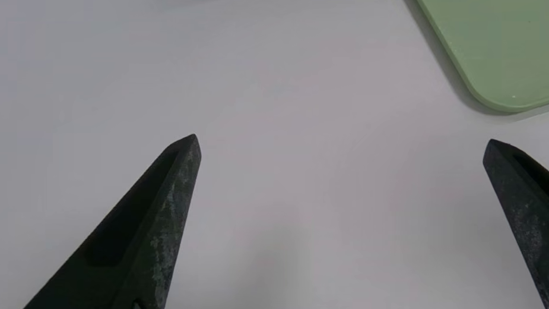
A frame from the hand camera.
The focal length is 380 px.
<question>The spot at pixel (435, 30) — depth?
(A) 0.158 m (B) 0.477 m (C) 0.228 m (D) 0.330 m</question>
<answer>(D)</answer>
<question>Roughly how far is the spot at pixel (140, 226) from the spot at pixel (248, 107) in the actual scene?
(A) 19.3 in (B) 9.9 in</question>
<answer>(B)</answer>
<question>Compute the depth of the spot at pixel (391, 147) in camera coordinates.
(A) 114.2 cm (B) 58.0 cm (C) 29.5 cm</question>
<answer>(C)</answer>
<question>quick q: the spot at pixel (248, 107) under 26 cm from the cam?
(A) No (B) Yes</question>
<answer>(A)</answer>
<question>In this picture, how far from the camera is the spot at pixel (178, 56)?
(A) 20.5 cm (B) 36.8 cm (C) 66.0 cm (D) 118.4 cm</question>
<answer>(B)</answer>
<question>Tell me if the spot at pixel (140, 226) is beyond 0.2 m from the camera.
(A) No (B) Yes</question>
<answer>(A)</answer>
